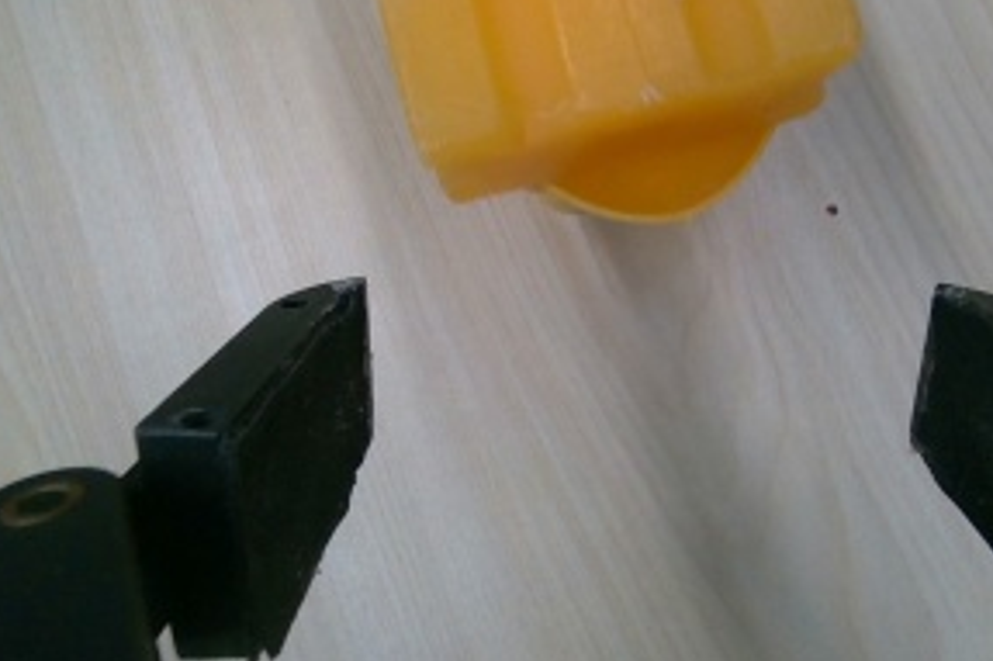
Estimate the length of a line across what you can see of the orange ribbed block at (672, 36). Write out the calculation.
Real size ≈ 7.3 cm
Edges: (389, 36), (859, 36)
Size in the image = 859 − 389 = 470 px
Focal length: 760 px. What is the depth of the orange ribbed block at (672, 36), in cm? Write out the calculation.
Distance = focal length × real size / size in the image = 760 × 7.3 / 470 = 11.8 cm
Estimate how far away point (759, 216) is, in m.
0.192
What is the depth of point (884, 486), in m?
0.179
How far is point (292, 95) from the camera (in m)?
0.205
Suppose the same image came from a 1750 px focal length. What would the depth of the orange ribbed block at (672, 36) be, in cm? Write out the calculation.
Distance = focal length × real size / size in the image = 1750 × 7.3 / 470 = 27.2 cm
